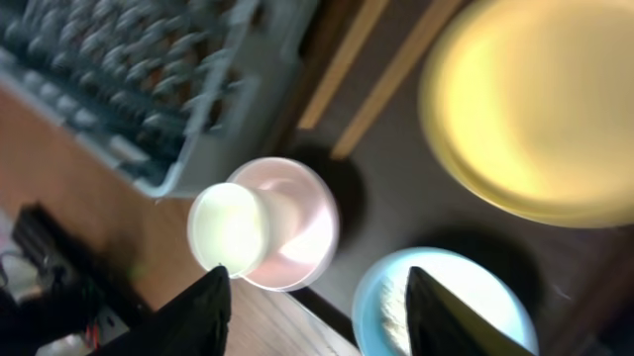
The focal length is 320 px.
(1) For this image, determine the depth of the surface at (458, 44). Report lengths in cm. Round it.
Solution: Approx. 27 centimetres
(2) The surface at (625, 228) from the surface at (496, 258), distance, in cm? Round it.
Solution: Approx. 9 centimetres
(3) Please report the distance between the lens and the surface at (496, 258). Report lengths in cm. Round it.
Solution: Approx. 26 centimetres
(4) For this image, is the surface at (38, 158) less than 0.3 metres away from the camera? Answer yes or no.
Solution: No
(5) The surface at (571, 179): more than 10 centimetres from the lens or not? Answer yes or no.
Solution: Yes
